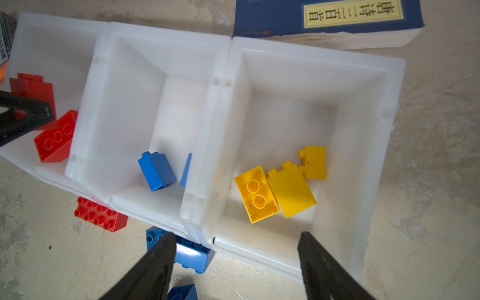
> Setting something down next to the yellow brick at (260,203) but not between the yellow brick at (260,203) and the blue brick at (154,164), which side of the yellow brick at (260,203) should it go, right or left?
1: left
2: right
2
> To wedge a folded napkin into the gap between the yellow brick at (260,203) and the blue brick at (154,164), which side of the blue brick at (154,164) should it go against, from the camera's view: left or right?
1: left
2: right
2
